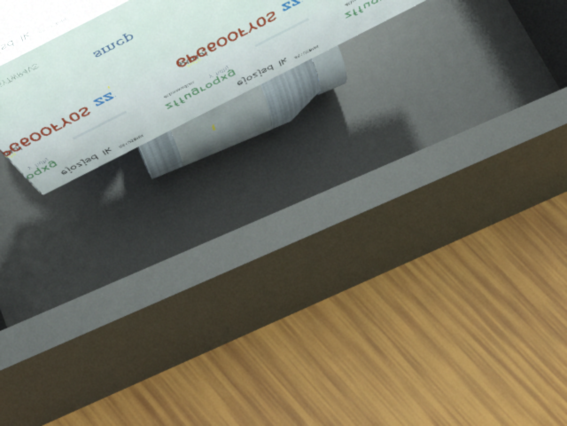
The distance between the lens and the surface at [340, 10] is 354 millimetres.
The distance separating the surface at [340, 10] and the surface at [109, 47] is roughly 87 millimetres.
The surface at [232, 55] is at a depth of 350 millimetres.
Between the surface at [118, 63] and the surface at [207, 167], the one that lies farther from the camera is the surface at [207, 167].
